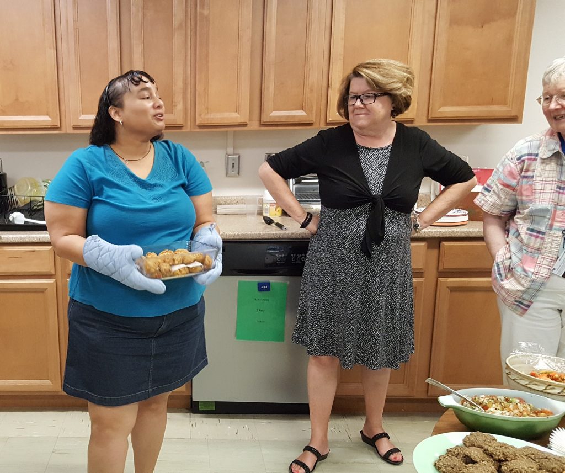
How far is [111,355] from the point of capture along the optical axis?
5.35 ft

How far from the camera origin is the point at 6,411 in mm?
2678

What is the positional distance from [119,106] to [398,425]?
187cm

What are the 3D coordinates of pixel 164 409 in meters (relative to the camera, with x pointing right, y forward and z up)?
(-0.37, 1.85, -0.55)

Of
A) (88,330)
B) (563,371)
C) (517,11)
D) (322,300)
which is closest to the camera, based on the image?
(563,371)

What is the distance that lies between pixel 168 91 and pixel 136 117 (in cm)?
105

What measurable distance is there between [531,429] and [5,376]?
229 centimetres

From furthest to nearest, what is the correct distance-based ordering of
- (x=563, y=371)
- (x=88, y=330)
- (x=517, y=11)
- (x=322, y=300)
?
(x=517, y=11) → (x=322, y=300) → (x=88, y=330) → (x=563, y=371)

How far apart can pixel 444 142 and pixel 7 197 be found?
218 centimetres

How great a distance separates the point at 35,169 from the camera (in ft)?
9.70

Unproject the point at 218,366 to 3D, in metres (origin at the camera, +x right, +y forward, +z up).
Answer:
(-0.28, 2.59, -0.57)

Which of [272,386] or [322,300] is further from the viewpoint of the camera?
[272,386]

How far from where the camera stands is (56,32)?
2.53 m

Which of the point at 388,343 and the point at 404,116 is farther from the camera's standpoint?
the point at 404,116

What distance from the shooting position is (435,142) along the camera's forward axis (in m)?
2.12

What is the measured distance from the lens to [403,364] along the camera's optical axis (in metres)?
2.65

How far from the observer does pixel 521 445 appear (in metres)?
1.01

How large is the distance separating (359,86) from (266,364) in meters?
1.28

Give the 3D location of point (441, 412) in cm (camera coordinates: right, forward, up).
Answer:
(75, 277, -83)

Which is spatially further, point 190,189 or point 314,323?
point 314,323

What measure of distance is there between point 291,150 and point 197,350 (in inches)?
31.6

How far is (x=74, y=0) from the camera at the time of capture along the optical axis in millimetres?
2496

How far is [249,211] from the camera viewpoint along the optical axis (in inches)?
114
